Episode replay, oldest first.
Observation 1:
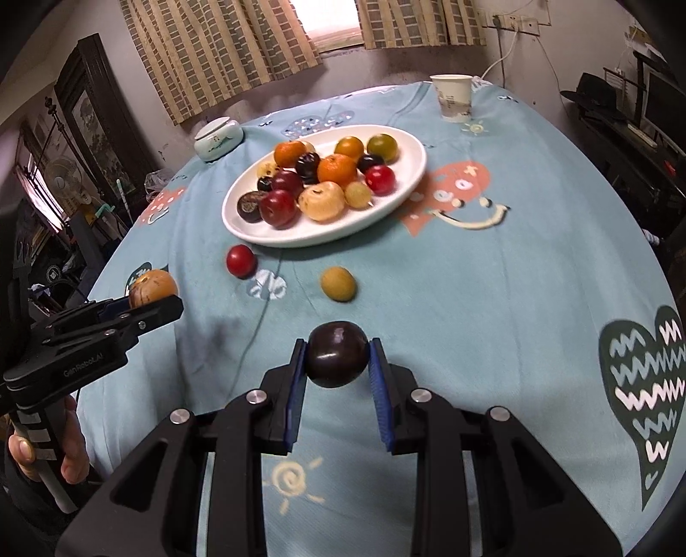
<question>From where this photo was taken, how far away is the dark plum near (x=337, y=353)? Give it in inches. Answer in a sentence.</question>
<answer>In camera coordinates, the dark plum near (x=337, y=353) has a depth of 4.3in.</answer>
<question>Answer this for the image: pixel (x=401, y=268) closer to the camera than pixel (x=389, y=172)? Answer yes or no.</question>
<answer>yes</answer>
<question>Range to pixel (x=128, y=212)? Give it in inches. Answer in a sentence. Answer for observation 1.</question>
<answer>The photo places pixel (x=128, y=212) at a depth of 52.8in.</answer>
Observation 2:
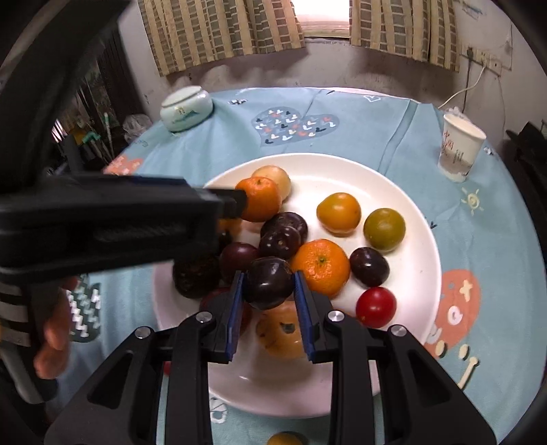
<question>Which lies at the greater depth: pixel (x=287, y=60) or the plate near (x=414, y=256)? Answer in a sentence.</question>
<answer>Between pixel (x=287, y=60) and the plate near (x=414, y=256), the object deeper in the scene is pixel (x=287, y=60).</answer>
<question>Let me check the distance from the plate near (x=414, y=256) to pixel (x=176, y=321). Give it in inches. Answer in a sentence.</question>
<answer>The direct distance between the plate near (x=414, y=256) and pixel (x=176, y=321) works out to 8.5in.</answer>
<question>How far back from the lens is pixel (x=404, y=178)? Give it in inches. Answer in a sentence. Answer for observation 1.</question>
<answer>Measured from the camera, pixel (x=404, y=178) is 10.8in away.</answer>
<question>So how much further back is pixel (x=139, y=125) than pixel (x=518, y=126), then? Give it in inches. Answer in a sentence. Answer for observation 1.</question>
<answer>Behind pixel (x=518, y=126), at a greater camera distance, sits pixel (x=139, y=125), by 32.8in.</answer>
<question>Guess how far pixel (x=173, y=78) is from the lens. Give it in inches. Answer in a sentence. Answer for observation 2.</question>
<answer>Pixel (x=173, y=78) lies at roughly 39.3in from the camera.</answer>
